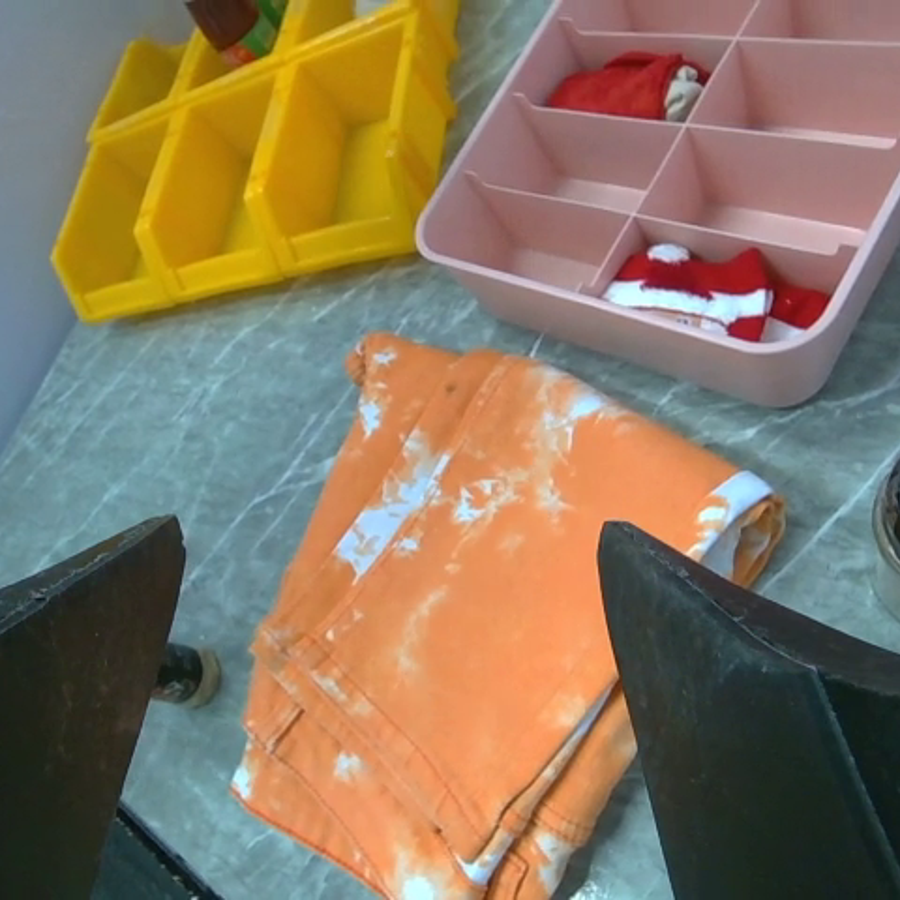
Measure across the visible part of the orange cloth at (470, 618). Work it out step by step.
True span ~ 28.2 cm
Edges: (338, 863), (595, 390)
Span in the image = sqrt((595 - 338)**2 + (863 - 390)**2) = 538 px
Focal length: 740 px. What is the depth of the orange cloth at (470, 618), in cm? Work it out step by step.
Depth = focal length * true span / span in the image = 740 * 28.2 / 538 = 38.8 cm
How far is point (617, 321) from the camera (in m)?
0.365
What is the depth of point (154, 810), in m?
0.477
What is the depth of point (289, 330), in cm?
58.7
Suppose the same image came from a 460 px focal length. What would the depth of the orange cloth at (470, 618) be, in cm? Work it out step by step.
Depth = focal length * true span / span in the image = 460 * 28.2 / 538 = 24.1 cm
